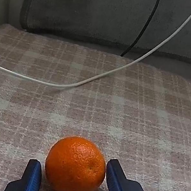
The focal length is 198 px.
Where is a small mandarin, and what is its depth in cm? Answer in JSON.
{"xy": [75, 166], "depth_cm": 10.4}
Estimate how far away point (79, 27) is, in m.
0.256
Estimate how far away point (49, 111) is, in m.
0.161
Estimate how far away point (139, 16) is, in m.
0.226
